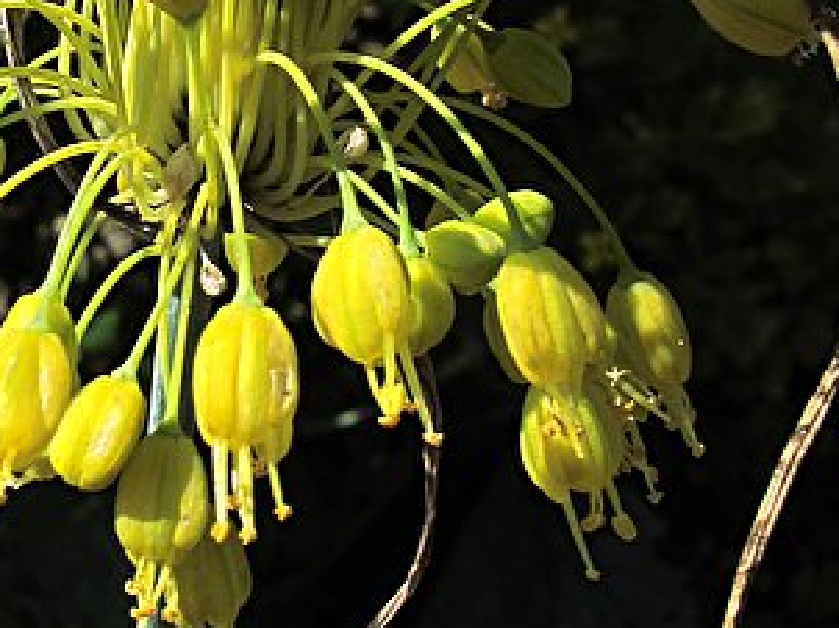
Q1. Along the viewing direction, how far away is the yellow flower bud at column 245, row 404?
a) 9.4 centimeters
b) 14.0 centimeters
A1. b) 14.0 centimeters

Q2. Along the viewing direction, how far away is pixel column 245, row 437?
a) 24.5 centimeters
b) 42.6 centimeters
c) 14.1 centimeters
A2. c) 14.1 centimeters

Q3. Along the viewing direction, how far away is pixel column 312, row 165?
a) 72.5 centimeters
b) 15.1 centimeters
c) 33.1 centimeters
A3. b) 15.1 centimeters

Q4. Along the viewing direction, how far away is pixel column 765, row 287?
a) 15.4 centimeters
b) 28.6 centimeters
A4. b) 28.6 centimeters

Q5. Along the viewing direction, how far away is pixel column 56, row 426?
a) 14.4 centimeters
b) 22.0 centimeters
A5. a) 14.4 centimeters

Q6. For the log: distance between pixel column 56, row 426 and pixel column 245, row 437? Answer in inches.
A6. 0.4 inches.

